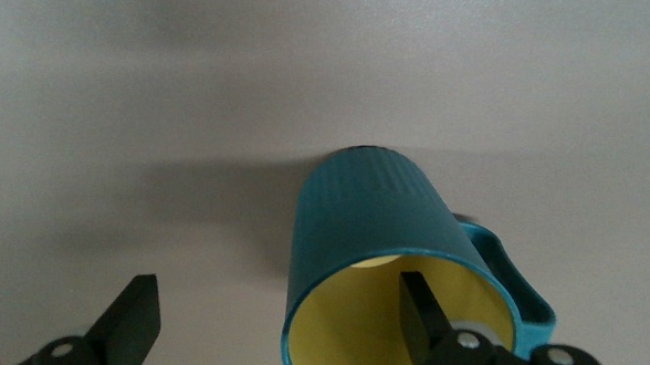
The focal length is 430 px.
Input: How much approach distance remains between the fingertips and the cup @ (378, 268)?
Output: 0.058 metres.
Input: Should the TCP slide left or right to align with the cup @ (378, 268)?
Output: Right.
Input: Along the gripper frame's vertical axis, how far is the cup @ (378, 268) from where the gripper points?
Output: Down: 0.023 metres.
